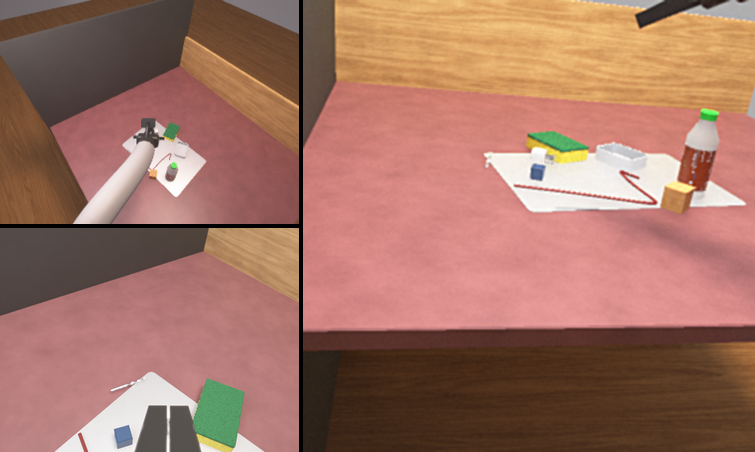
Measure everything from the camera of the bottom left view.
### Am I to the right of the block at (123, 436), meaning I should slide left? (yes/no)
yes

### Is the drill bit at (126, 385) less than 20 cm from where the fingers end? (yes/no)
no

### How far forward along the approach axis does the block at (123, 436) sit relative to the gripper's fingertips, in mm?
233 mm

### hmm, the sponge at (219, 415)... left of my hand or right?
right

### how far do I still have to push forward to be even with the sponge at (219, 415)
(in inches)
11 in

